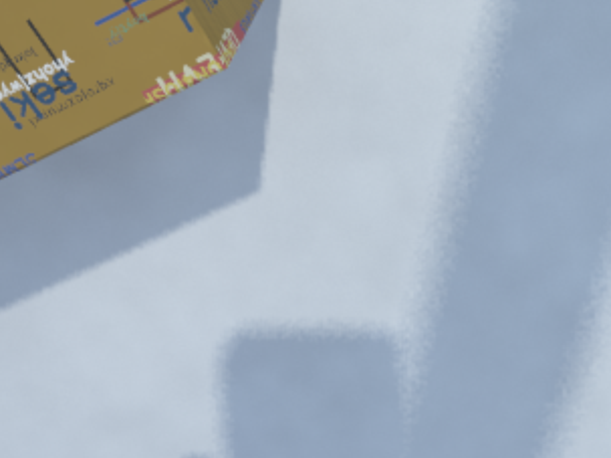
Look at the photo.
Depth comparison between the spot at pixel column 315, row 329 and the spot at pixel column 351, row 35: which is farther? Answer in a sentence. For the spot at pixel column 315, row 329 versus the spot at pixel column 351, row 35, the deeper object is the spot at pixel column 315, row 329.
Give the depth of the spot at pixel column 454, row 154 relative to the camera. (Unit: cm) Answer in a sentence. Along the camera's viewing axis, the spot at pixel column 454, row 154 is 27.8cm out.
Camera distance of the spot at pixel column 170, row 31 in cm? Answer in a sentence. The distance between the camera and the spot at pixel column 170, row 31 comes out to 16.9cm.
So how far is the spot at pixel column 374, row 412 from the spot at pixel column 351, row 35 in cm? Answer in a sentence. Between the spot at pixel column 374, row 412 and the spot at pixel column 351, row 35, the distance is 14.1cm.
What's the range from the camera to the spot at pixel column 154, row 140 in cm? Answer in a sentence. Judging by eye, the spot at pixel column 154, row 140 is 28.6cm from the camera.
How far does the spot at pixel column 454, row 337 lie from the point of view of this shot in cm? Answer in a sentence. The range from the camera to the spot at pixel column 454, row 337 is 31.1cm.
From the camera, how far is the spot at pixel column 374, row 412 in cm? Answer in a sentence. The range from the camera to the spot at pixel column 374, row 412 is 33.0cm.
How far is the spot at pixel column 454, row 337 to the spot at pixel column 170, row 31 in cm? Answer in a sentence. A straight line from the spot at pixel column 454, row 337 to the spot at pixel column 170, row 31 would be 17.8cm long.
